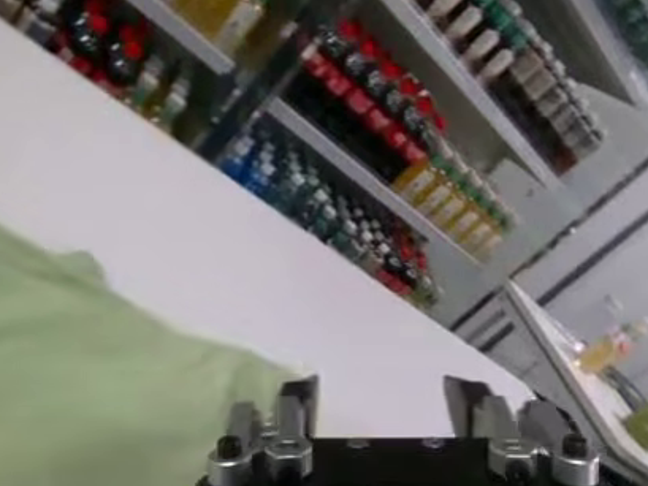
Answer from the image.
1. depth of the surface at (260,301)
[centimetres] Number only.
43.3
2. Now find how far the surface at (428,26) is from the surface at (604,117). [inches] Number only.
28.8
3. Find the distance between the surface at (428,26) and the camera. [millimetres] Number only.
1249
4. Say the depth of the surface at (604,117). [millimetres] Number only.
1599
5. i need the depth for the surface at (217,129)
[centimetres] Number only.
116.4
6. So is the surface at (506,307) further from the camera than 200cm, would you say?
No.
